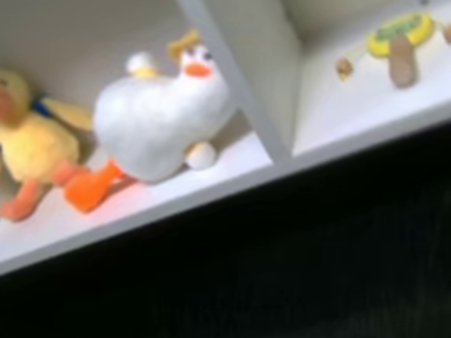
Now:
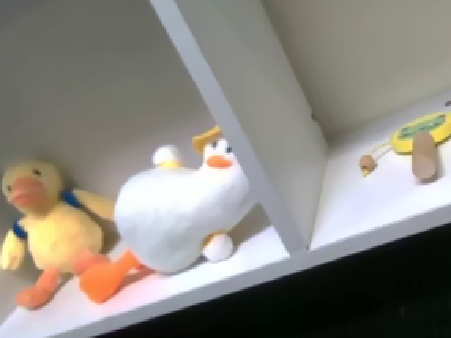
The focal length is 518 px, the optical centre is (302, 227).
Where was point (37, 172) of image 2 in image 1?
[3, 83]
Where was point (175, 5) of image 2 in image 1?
out of view
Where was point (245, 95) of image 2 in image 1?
[222, 0]
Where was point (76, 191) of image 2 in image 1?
[46, 101]
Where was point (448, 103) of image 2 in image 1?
[423, 2]
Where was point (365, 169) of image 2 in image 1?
[341, 73]
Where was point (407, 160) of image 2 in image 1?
[384, 63]
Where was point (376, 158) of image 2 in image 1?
[352, 62]
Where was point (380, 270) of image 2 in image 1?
[356, 173]
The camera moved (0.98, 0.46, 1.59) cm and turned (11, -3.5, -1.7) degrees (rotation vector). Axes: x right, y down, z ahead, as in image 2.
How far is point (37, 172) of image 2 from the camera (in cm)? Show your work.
Match in image 1: (3, 83)
Lens distortion: small
Without the rotation = (3, 83) rotated by (-11, 3.5, 1.7) degrees = (56, 181)
Disparity in x = 56 - 37 = 19 px
Pixels from centre = 56 - 302 = -246 px
Depth = (focal length * move right - pixels from centre * move ahead) / disparity = (518 * 0.98 - (-246) * 1.59) / 19 = (507.64 - (-391.14)) / 19 = 898.78 / 19 = 47.3 cm
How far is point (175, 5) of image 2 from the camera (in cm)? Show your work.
Match in image 1: out of view, so can't triangulate
Estimated depth: about 26.3 cm
